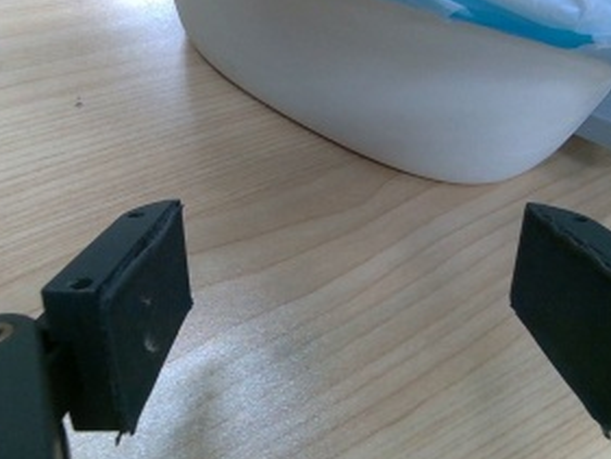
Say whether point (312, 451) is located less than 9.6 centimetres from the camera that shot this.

no

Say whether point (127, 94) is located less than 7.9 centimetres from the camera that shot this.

no

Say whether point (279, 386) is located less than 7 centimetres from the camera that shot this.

no

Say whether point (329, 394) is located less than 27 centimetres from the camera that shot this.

yes

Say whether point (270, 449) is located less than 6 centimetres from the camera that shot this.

no

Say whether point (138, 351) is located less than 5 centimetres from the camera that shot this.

no

